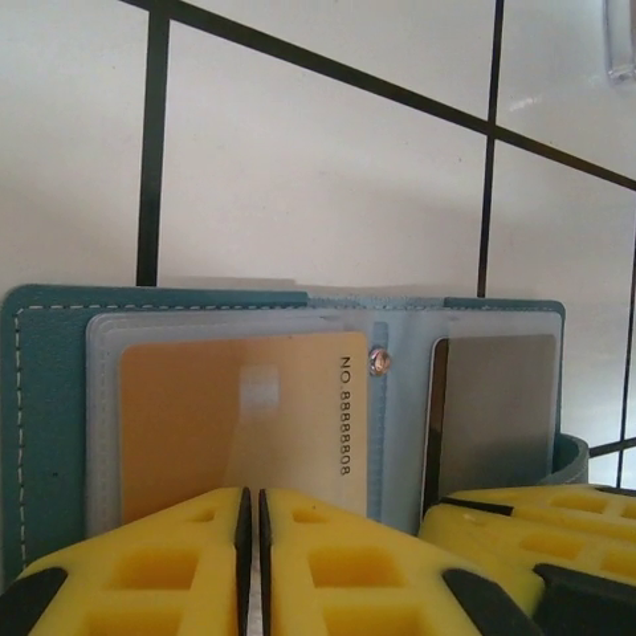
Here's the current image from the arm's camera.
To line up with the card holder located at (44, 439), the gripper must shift left.
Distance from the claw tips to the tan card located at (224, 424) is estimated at 1.6 cm.
